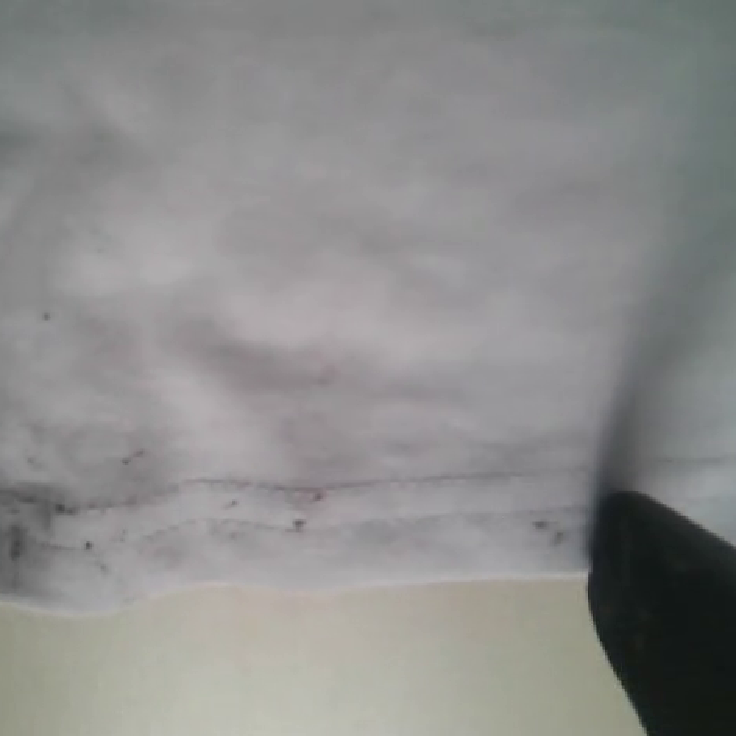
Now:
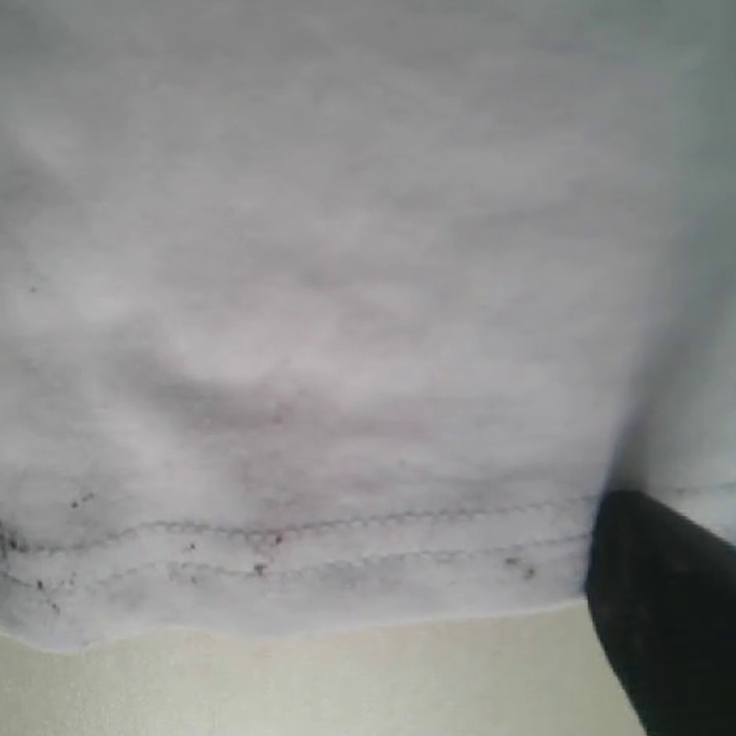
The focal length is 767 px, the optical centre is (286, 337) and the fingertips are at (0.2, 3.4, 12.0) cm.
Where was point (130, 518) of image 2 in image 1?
[176, 475]
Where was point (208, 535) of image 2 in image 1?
[249, 492]
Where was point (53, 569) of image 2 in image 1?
[103, 528]
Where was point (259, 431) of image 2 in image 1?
[304, 393]
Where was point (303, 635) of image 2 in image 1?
[337, 590]
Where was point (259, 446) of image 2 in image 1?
[303, 407]
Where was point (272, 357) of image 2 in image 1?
[315, 324]
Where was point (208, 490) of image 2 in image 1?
[252, 449]
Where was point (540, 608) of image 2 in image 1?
[566, 573]
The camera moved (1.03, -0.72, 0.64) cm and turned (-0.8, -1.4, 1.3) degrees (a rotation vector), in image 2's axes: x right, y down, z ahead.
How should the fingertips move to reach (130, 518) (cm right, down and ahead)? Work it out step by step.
In image 1: (176, 475)
Lens distortion: small
With the camera's turn undone = (176, 475) rotated by (0.8, 1.4, -1.3) degrees = (198, 466)
Parallax in x = 198 - 130 = 68 px
Pixels from centre = 198 - 286 = -88 px
Depth = (focal length * move right - pixels from centre * move ahead) / parallax = (767 * 1.03 - (-88) * 0.64) / 68 = (790.01 - (-56.32)) / 68 = 846.33 / 68 = 12.4 cm
Right of the camera = (x - centre x) * depth / focal length = (130 - 286) * 12.4 / 767 = -2.5 cm
Down from the camera = (y - centre y) * depth / focal length = (518 - 337) * 12.4 / 767 = 2.9 cm
From the fingertips = (right, down, depth) - fingertips = (-2.5, 2.9, 12.4) - (0.2, 3.4, 12.0) = (-2.7, -0.5, 0.4) cm
Between the fingers? maybe
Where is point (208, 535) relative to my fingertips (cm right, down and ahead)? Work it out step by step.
In image 1: (249, 492)
Lens distortion: small
With the camera's turn undone = (249, 492) rotated by (0.8, 1.4, -1.3) degrees = (271, 481)
Parallax in x = 271 - 208 = 63 px
Pixels from centre = 271 - 286 = -15 px
Depth = (focal length * move right - pixels from centre * move ahead) / parallax = (767 * 1.03 - (-15) * 0.64) / 63 = (790.01 - (-9.6)) / 63 = 799.61 / 63 = 12.7 cm
Right of the camera = (x - centre x) * depth / focal length = (208 - 286) * 12.7 / 767 = -1.3 cm
Down from the camera = (y - centre y) * depth / focal length = (535 - 337) * 12.7 / 767 = 3.3 cm
From the fingertips = (right, down, depth) - fingertips = (-1.3, 3.3, 12.7) - (0.2, 3.4, 12.0) = (-1.5, -0.1, 0.7) cm
Between the fingers? maybe
